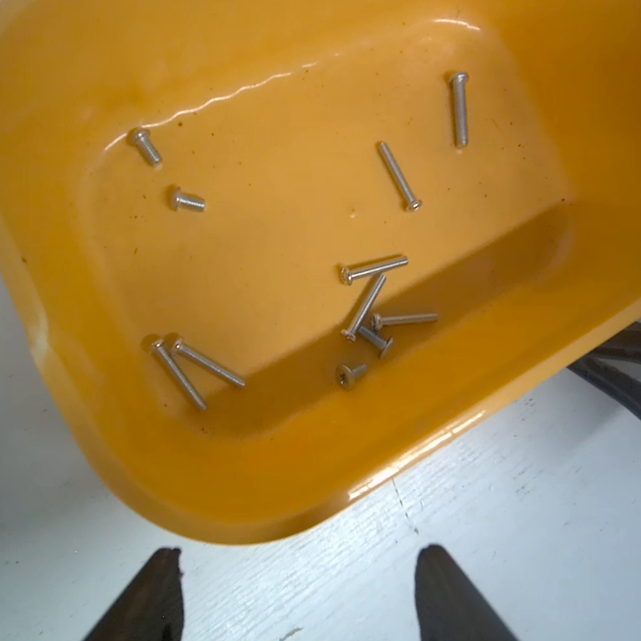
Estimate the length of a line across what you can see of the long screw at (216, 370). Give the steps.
Real size ≈ 3.2 cm
Opposite edges: (174, 343), (242, 387)
Apparent size = sqrt((242 - 174)^2 + (387 - 343)^2) = 81 px
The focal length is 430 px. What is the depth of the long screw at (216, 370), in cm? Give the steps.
Depth = focal length * real size / apparent size = 430 * 3.2 / 81 = 17.0 cm
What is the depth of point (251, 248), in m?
0.188
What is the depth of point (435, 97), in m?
0.213
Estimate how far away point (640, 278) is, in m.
0.165
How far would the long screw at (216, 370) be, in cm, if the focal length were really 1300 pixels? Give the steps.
Depth = focal length * real size / apparent size = 1300 * 3.2 / 81 = 51.4 cm
